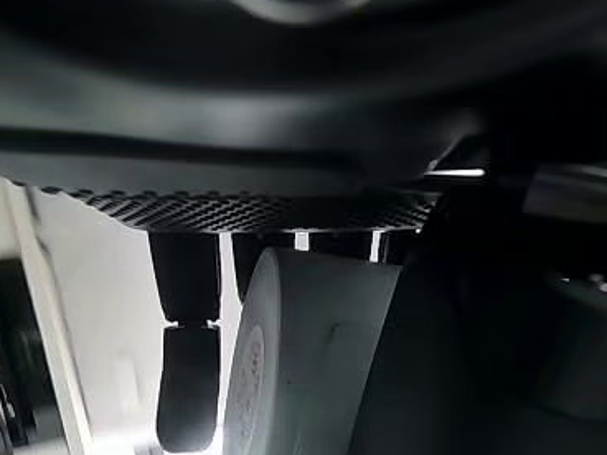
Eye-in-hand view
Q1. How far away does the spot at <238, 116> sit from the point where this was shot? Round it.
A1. 5 cm or so.

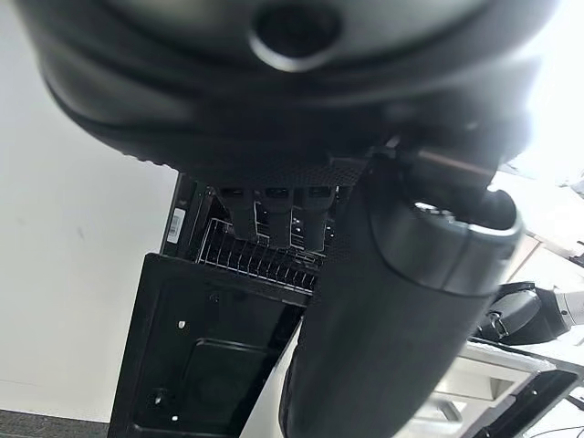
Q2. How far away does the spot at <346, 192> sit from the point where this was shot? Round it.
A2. 10 cm or so.

